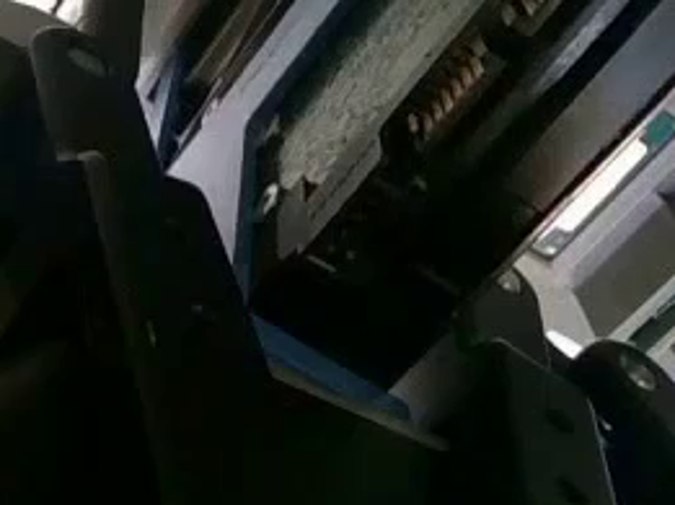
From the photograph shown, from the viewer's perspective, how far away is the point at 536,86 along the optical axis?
11.1 centimetres

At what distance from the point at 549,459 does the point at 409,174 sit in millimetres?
35

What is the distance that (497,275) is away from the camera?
12.1 cm

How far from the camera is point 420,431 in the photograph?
0.338 ft

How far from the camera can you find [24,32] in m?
0.116

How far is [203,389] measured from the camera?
3.08 inches

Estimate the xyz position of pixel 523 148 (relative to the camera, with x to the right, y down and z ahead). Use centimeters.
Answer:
(2.0, -1.1, 11.3)

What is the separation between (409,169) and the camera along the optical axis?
0.115 meters

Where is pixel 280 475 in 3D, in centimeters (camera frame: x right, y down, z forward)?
(-0.4, 1.6, 7.6)

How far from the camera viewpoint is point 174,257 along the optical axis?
89 millimetres

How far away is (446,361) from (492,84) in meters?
0.030

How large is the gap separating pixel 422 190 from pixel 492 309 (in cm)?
1.6

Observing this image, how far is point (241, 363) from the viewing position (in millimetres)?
84

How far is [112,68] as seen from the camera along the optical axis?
115 millimetres

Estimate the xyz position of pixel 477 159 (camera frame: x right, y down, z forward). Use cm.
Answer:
(1.5, -1.0, 11.4)
